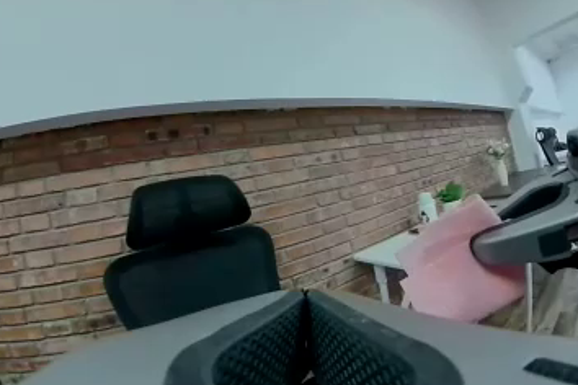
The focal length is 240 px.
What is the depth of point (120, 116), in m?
0.80
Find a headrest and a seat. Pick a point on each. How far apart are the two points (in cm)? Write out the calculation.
Headrest: pixel (188, 207), depth ≈ 75.3 cm
Seat: pixel (198, 256), depth ≈ 80.3 cm
Gap in the image plane ≈ 18.6 cm
Depth gap = 80.3 - 75.3 = 5.0 cm
Distance = √(gap in the image plane² + depth gap²) = √(18.6² + 5.0²) = 19.3 cm
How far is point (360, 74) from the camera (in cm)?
131.9
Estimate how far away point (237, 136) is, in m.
1.13
